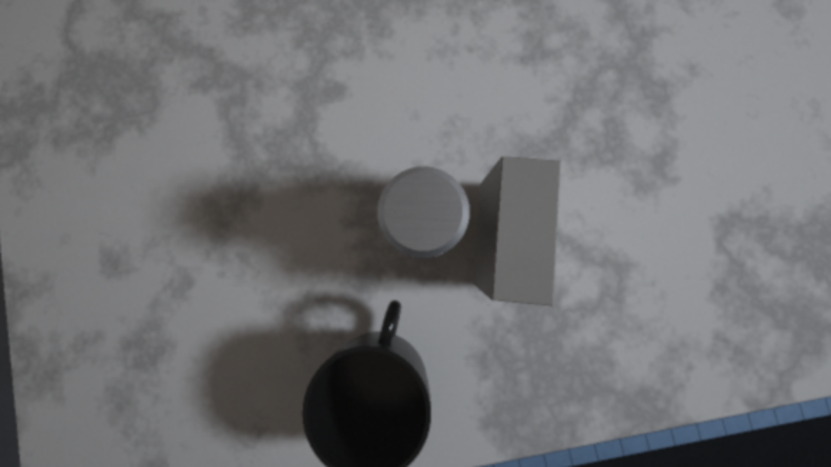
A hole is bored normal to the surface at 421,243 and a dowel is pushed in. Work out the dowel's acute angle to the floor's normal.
3 degrees

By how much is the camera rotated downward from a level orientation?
88 degrees

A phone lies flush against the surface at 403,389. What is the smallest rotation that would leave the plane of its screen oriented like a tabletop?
0 degrees

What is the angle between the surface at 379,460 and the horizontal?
88 degrees

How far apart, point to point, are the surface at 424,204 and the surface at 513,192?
0.05 m

